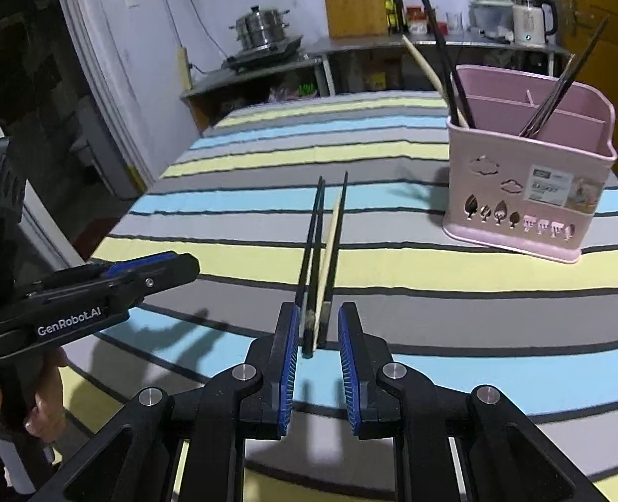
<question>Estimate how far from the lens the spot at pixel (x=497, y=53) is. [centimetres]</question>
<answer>100.9 cm, roughly.</answer>
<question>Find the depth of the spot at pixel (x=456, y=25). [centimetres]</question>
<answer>105.1 cm.</answer>
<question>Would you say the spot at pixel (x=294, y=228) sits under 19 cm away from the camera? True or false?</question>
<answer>False</answer>
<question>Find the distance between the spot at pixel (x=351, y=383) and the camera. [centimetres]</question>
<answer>It's about 7.8 cm away.</answer>
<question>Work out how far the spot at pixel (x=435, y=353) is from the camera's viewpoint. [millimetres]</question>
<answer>195 mm from the camera.</answer>
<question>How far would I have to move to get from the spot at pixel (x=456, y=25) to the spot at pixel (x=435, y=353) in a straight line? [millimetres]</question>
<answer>Roughly 1563 mm in a straight line.</answer>
